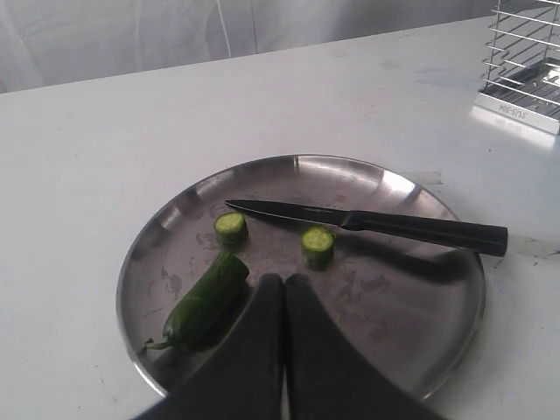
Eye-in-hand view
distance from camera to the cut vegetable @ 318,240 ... 0.331 m.
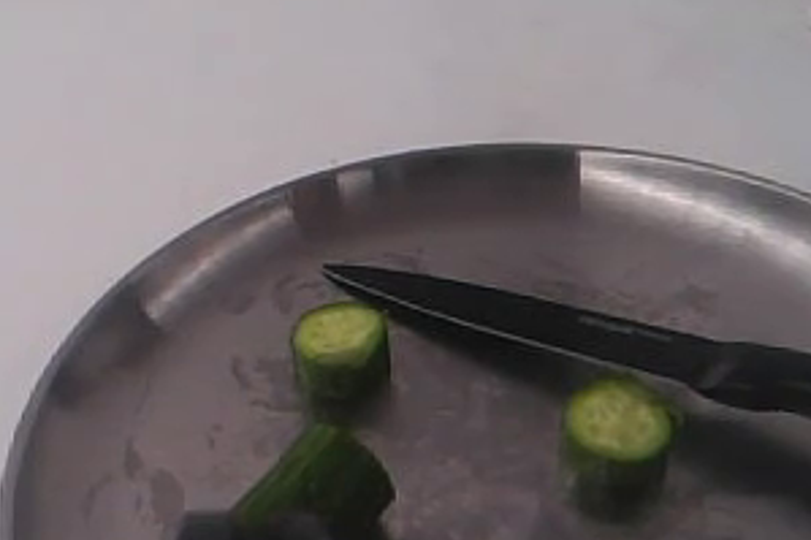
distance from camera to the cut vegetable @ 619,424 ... 0.322 m.
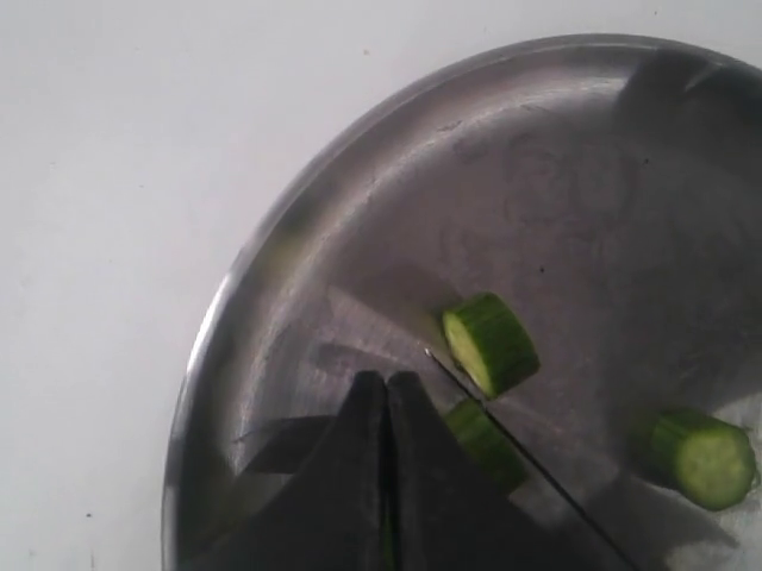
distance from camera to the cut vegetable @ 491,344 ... 0.159 m.
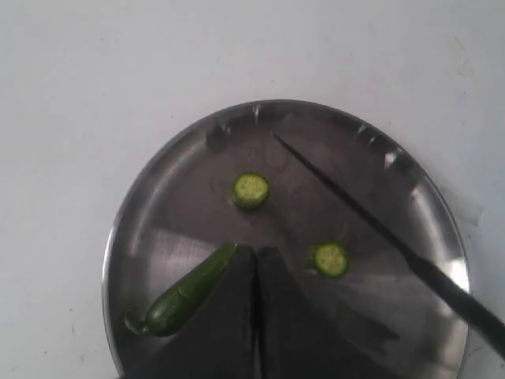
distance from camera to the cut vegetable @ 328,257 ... 0.282 m.
